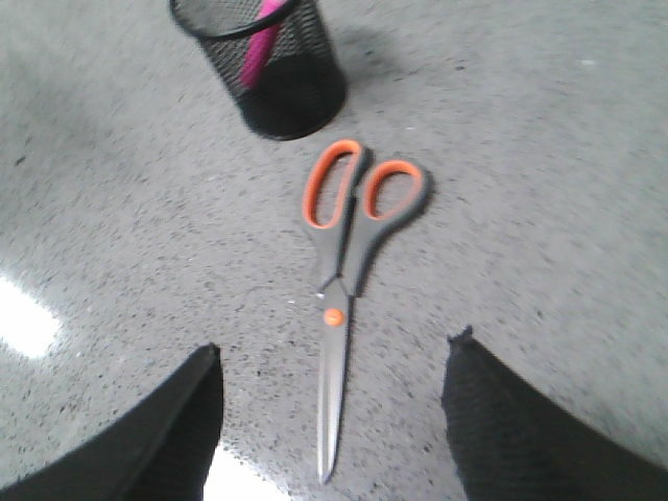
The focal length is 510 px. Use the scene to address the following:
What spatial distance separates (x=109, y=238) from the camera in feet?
1.161

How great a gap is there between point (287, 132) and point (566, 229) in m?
0.191

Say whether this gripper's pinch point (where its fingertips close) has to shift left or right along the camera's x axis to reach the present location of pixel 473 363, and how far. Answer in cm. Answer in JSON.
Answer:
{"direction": "right", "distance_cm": 2.5}

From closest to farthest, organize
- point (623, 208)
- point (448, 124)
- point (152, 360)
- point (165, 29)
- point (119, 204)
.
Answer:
1. point (623, 208)
2. point (152, 360)
3. point (448, 124)
4. point (119, 204)
5. point (165, 29)

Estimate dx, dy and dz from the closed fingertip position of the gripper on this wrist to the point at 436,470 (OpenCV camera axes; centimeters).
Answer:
(4.5, 7.5, 12.2)

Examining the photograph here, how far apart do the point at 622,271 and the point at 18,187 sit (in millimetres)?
418

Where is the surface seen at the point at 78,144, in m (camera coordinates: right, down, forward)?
(-0.204, -0.075, 0.406)

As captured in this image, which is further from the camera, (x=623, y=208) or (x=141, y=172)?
(x=141, y=172)

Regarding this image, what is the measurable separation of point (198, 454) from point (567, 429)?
62 millimetres

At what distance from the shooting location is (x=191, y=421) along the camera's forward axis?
89 mm

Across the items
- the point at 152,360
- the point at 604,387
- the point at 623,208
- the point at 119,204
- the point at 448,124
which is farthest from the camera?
the point at 119,204

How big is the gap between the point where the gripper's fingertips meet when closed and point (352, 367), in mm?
160

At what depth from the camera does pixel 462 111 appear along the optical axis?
339 mm

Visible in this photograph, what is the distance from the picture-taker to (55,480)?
6.6 cm

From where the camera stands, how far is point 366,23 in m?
0.402

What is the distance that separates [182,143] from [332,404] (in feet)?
0.745

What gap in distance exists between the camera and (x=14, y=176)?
0.405m

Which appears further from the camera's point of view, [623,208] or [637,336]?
[623,208]

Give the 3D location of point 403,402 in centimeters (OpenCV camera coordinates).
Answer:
(3.3, 8.2, 25.8)

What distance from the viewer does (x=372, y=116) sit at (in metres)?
0.354

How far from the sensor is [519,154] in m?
0.312

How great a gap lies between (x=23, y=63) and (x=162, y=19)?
0.138 m

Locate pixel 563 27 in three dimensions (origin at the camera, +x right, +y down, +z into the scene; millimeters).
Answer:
(155, -146, 355)

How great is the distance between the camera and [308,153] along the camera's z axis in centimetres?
35.0

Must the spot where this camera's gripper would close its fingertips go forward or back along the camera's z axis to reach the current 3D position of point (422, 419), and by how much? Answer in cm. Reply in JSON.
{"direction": "forward", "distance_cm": 13.5}

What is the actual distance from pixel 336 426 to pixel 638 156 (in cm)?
22.6
